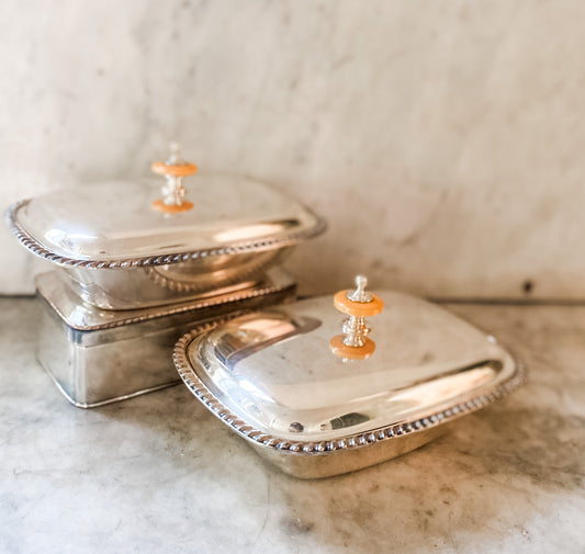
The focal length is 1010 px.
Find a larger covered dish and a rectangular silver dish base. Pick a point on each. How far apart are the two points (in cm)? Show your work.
Larger covered dish: at (162, 237), depth ≈ 81.1 cm
Rectangular silver dish base: at (128, 339), depth ≈ 82.9 cm
Offset across the image ≈ 8.8 cm
Depth offset = 82.9 - 81.1 = 1.8 cm
Straight-line distance = √(offset across the image² + depth offset²) = √(8.8² + 1.8²) = 9.0 cm
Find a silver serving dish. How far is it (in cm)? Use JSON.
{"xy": [339, 386], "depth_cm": 76.6}
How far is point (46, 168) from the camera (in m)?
0.942
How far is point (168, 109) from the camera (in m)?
0.951
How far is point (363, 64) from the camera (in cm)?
97.9
